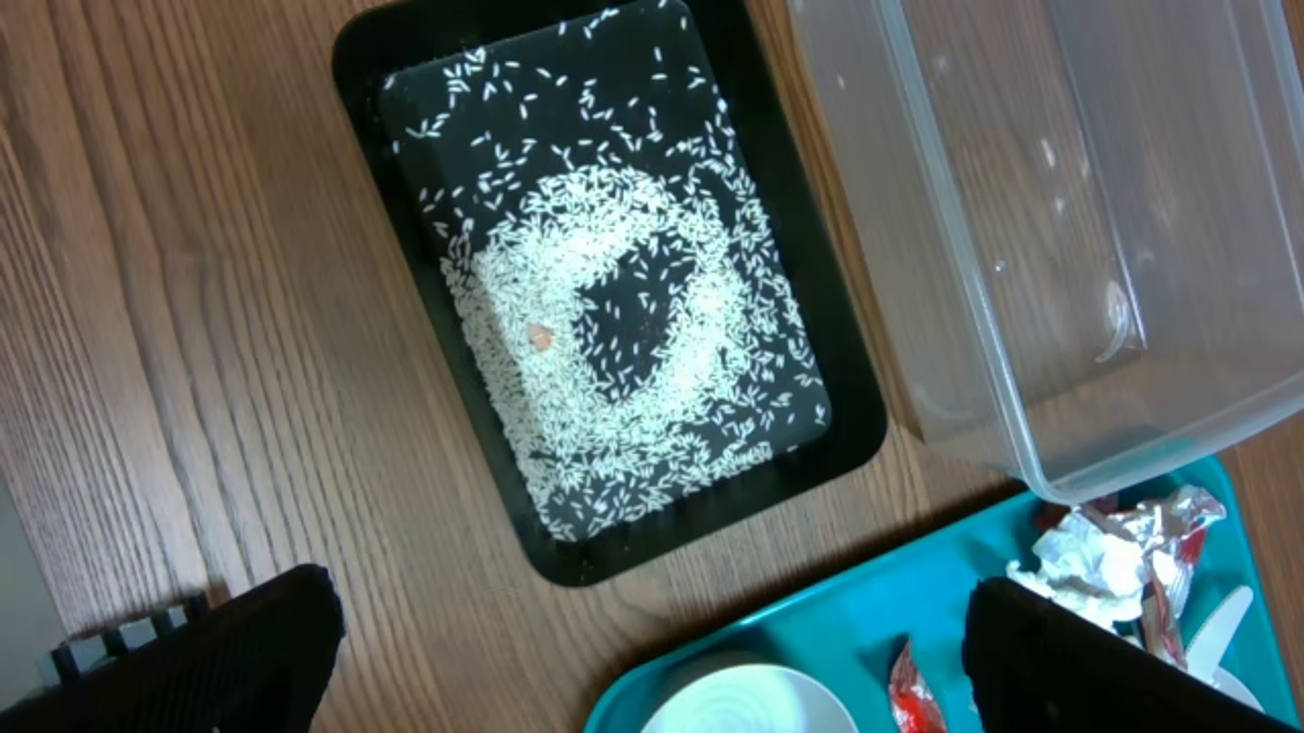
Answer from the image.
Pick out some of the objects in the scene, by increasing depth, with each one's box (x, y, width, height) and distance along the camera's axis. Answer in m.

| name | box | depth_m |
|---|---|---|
| black tray | [332, 0, 554, 586] | 0.295 |
| teal tray | [585, 458, 713, 275] | 0.366 |
| silver foil wrapper | [1110, 485, 117, 136] | 0.376 |
| red wrapper | [1110, 487, 117, 183] | 0.376 |
| clear plastic container | [791, 0, 513, 503] | 0.392 |

